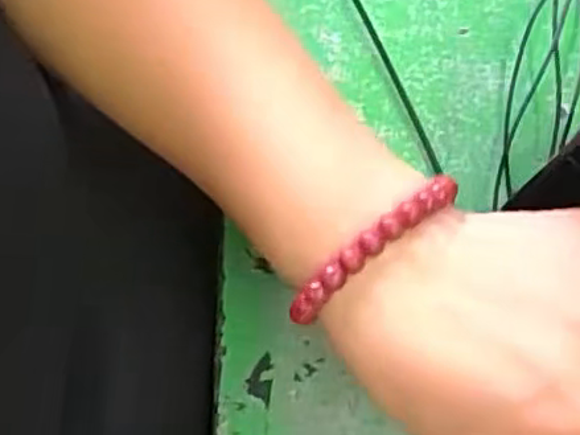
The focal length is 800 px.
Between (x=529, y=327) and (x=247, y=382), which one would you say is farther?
(x=247, y=382)

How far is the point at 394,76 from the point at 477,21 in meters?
0.04

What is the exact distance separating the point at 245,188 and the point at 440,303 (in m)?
0.07

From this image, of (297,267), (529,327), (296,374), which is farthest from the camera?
(296,374)

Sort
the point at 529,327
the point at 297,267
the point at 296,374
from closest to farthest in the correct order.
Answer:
the point at 529,327 < the point at 297,267 < the point at 296,374

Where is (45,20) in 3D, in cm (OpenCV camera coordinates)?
(-7.7, -6.3, 26.3)

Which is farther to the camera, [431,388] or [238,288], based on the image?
[238,288]

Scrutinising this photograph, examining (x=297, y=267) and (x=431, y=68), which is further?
(x=431, y=68)

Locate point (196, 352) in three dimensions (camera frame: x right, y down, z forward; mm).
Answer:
(-36, 53, 330)

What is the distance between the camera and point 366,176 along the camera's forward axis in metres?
0.25

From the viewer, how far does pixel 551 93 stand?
1.061 feet

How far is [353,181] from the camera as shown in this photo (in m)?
0.25

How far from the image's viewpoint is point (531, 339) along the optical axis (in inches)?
8.74

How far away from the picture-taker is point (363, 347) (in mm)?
240

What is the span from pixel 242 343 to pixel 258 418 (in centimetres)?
2.9

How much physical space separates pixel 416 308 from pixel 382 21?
154mm

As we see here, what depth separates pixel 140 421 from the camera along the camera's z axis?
320mm

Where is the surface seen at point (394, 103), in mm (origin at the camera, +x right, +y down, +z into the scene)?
(44, -48, 333)

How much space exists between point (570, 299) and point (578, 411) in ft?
0.10

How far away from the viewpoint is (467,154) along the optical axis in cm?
32.8

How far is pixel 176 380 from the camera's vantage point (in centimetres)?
32.7

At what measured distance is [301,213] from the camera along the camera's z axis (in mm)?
245

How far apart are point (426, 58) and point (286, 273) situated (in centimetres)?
13.3
